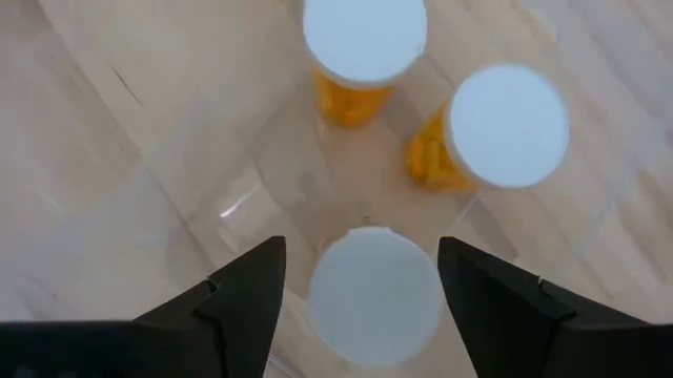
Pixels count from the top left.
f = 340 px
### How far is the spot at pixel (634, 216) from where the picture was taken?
19.7 centimetres

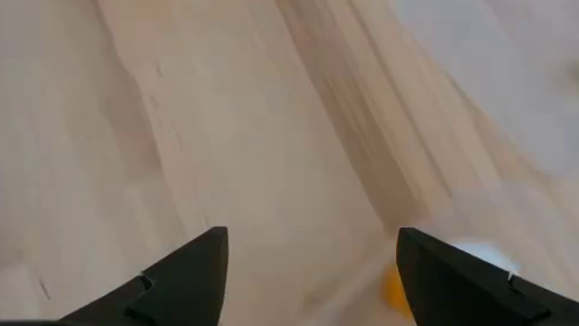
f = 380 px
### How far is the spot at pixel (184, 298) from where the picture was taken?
6.9 centimetres

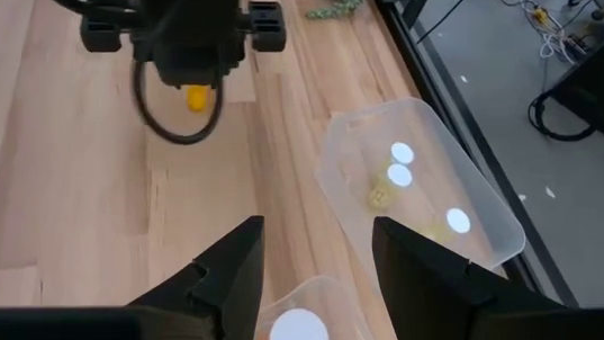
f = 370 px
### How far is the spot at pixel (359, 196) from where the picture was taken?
43.4 centimetres

